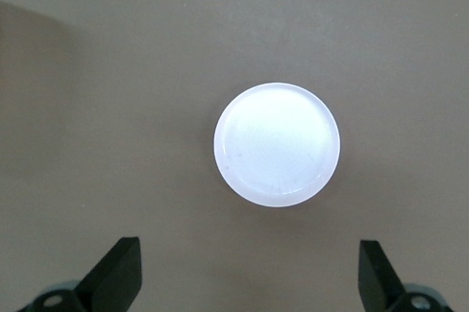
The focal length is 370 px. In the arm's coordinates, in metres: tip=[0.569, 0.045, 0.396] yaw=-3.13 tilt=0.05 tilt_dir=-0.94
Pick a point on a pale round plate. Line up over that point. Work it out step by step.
Pale round plate: at (277, 136)
Where the gripper would land: (276, 134)
Offset right in the image ~ 0.000 m
Offset up in the image ~ -0.003 m
Image right, in the arm's axes = (cos(yaw), sin(yaw)) = (cos(-3.13), sin(-3.13)) = (-1.000, -0.012)
Image up, in the arm's axes = (-sin(yaw), cos(yaw)) = (0.012, -1.000)
Move = offset right * image right + offset up * image up = 0.000 * (-1.000, -0.012) + (-0.003) * (0.012, -1.000) = (0.000, 0.003) m
New position = tip + move = (0.569, 0.045) + (0.000, 0.003) = (0.569, 0.048) m
Length of the move = sqrt(0.000**2 + 0.003**2) = 0.003 m
Lined up before the move (within 0.02 m)? 0.003 < 0.02, so yes
